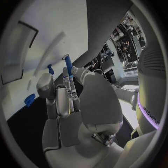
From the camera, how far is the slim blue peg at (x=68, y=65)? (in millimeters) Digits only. 123
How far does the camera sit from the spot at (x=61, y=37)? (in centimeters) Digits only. 6.3
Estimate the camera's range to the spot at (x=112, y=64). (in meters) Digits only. 1.283
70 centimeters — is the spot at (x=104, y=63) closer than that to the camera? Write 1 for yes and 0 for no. 0
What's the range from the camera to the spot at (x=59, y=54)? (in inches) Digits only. 3.8
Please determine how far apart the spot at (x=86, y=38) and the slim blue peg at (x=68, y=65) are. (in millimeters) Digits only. 85
